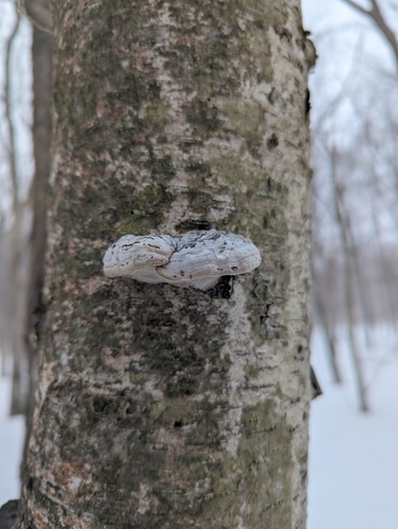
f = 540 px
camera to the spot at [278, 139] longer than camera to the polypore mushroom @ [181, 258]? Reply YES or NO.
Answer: YES.
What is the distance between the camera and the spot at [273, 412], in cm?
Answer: From the viewpoint of this photo, the spot at [273, 412] is 57.2 cm away.
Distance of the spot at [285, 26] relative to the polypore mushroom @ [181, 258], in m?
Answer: A straight line from the polypore mushroom @ [181, 258] to the spot at [285, 26] would be 0.329 m long.
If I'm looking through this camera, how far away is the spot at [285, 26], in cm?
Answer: The distance between the lens and the spot at [285, 26] is 64.0 cm.
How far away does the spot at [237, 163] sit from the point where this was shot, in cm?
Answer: From where the picture was taken, the spot at [237, 163] is about 57.2 cm away.
